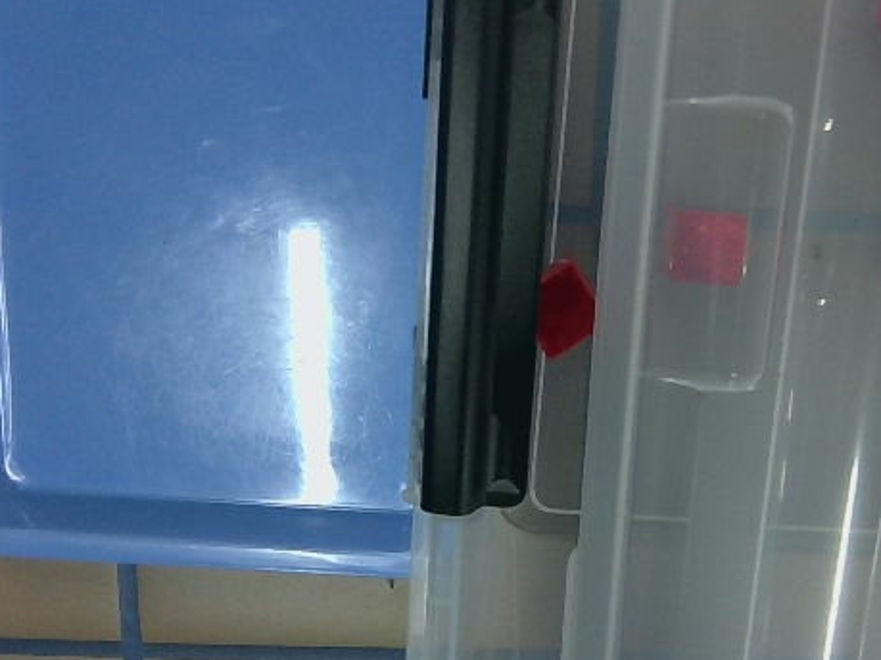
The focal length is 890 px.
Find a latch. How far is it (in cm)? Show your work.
Position in the image: (484, 206)
Endpoints: (434, 214), (549, 220)
Span in the image = √((549 − 434)² + (220 − 214)²) = 115 px
Physical span ≈ 3.4 cm
Depth = focal length × physical span / span in the image = 890 × 3.4 / 115 = 26.3 cm
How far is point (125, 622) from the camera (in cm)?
46.6
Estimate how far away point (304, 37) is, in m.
0.401
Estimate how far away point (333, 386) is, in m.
0.438
